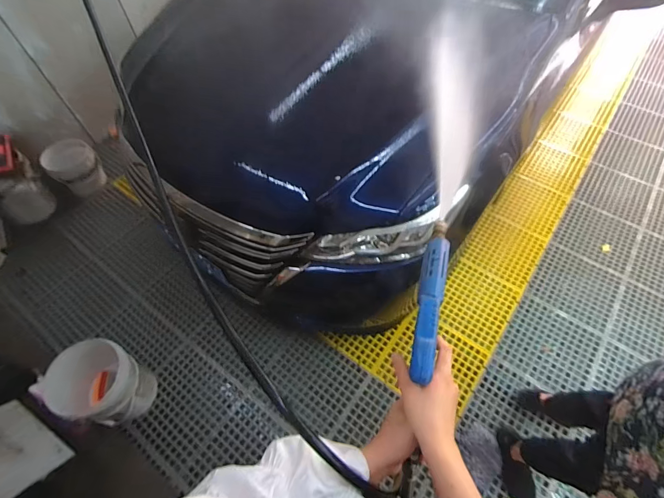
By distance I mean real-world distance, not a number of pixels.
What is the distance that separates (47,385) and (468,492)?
130.4 cm

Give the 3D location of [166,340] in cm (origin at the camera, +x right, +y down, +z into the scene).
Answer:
(-72.6, 39.9, 153.8)

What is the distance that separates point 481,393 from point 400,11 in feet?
5.27

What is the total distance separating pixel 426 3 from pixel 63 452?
1.96 meters

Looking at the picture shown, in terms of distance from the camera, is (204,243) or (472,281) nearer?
(204,243)

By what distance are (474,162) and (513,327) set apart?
0.88 metres

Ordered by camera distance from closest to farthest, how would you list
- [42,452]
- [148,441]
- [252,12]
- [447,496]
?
[447,496], [42,452], [148,441], [252,12]

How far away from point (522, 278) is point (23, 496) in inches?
79.46

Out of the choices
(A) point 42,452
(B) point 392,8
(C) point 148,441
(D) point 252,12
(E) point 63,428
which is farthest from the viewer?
(D) point 252,12

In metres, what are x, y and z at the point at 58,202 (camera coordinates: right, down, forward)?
(-1.388, -0.235, 1.787)

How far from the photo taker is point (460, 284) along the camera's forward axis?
1.75 meters

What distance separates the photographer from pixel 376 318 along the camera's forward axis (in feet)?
4.82

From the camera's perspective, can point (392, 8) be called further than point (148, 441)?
Yes

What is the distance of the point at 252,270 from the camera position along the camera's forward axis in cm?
119.8

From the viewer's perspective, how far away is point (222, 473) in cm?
41.3

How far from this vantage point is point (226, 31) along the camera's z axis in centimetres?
192.6

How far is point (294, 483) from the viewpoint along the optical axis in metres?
0.42

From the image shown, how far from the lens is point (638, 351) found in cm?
151.2

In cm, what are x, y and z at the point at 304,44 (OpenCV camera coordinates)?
(-18.4, -134.7, 231.3)

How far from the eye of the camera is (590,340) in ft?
5.13

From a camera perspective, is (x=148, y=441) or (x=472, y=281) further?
(x=472, y=281)

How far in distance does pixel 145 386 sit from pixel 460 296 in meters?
1.41

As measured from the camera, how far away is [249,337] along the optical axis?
1576mm
